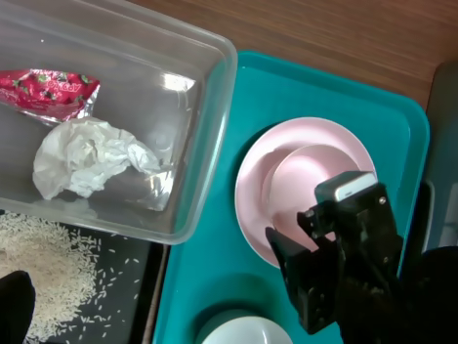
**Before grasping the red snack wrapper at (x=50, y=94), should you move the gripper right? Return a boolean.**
False

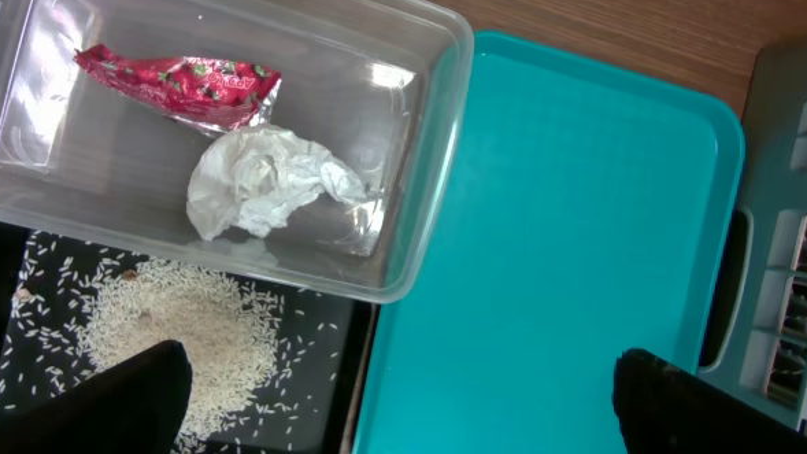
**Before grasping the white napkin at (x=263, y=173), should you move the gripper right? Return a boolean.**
False

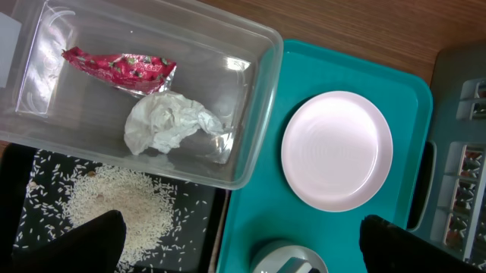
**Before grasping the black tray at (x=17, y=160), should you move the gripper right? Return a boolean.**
False

